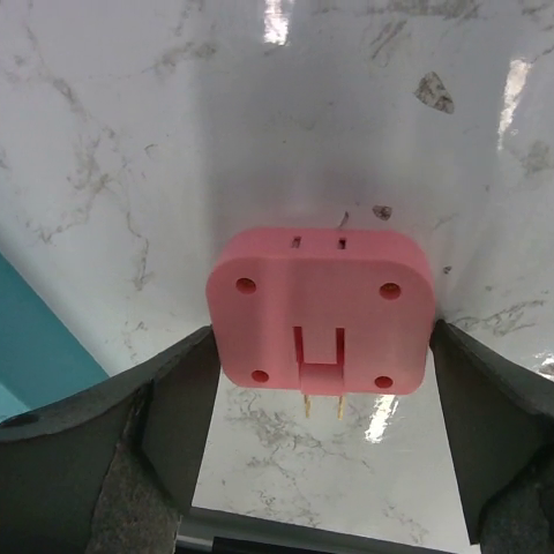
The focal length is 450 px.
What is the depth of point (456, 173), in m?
0.12
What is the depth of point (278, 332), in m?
0.13
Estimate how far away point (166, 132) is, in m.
0.12
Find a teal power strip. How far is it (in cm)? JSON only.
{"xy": [20, 362], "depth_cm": 14.5}
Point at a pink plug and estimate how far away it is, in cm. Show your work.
Location: (320, 311)
Edge pixels: (210, 309), (433, 317)
Apparent size = sqrt((433 - 210)^2 + (317 - 309)^2) = 223 px
True size: about 6.3 cm
Distance from the camera = focal length * true size / apparent size = 450 * 6.3 / 223 = 12.7 cm
